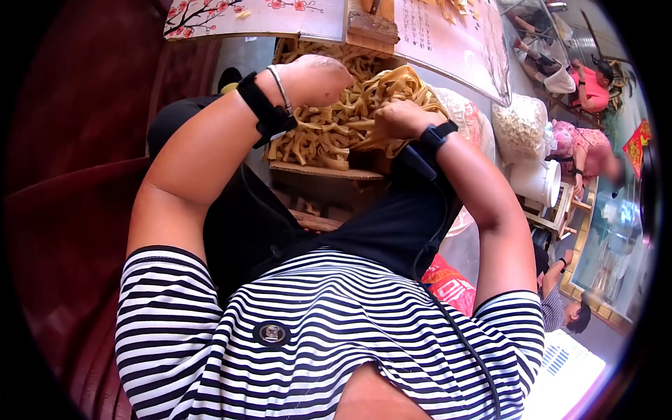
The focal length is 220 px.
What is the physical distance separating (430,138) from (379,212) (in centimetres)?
17.6

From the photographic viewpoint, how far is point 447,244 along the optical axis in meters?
1.044

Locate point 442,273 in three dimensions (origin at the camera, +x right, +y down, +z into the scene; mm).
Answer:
(326, 227, 528)

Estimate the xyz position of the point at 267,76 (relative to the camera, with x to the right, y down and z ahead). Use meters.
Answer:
(-0.067, -0.129, 0.201)

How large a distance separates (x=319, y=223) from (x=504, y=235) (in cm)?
36.2

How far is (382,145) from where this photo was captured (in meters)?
0.476

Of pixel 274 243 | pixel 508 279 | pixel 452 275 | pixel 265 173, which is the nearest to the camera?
pixel 508 279

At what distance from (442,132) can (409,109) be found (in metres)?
0.080

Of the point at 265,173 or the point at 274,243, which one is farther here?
the point at 265,173

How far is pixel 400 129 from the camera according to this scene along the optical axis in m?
0.357

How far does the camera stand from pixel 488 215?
0.789 ft

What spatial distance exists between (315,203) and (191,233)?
54.9 centimetres

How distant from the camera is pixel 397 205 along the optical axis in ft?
1.306

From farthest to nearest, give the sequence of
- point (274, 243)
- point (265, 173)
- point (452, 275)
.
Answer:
1. point (265, 173)
2. point (452, 275)
3. point (274, 243)

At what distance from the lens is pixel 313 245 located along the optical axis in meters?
0.339

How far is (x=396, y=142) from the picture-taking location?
1.494 ft

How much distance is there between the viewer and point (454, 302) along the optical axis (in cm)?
43.4

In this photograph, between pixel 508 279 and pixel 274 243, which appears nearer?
pixel 508 279

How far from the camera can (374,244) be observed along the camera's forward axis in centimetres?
35.0

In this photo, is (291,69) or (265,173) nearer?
(291,69)

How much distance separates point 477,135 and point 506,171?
1.004 m

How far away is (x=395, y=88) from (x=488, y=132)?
1.201 ft

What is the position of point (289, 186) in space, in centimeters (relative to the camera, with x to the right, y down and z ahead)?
(-13.3, -2.6, 70.1)
